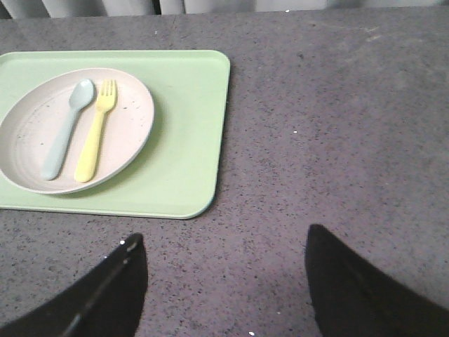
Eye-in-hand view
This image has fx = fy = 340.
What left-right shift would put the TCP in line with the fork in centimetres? Left by 16.4 centimeters.
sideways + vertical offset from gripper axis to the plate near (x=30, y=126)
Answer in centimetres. Left by 26.1 centimeters, down by 5.0 centimeters.
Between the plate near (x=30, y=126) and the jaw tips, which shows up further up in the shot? The plate near (x=30, y=126).
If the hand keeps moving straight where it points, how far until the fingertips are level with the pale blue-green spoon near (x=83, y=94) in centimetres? Approx. 38.0 centimeters.
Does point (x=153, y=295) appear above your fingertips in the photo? No.
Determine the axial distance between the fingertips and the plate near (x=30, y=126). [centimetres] Approx. 35.0 centimeters.
